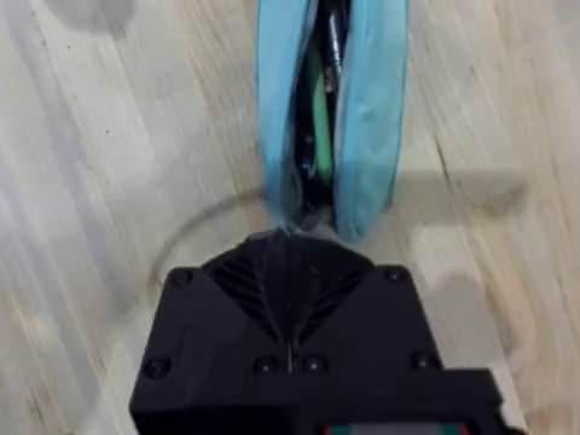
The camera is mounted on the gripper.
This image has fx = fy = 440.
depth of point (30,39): 298 mm.
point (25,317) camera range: 323 mm.
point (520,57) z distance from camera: 278 mm.
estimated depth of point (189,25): 290 mm.
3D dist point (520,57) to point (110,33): 267 mm.
